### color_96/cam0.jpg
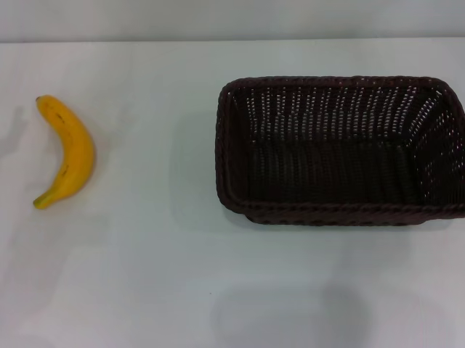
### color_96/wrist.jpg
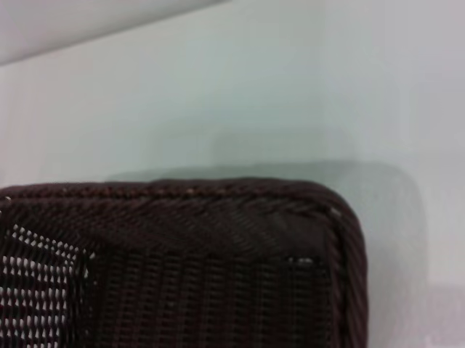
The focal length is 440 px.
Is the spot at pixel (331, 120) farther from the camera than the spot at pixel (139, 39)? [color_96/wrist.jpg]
No

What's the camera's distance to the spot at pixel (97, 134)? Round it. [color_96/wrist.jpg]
45cm

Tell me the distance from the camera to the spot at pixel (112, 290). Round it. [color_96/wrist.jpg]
37cm

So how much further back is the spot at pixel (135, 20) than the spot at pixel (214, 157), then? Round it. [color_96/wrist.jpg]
10cm

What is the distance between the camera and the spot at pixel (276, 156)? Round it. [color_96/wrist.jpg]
34cm

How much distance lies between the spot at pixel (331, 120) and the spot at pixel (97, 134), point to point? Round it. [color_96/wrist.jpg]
25cm

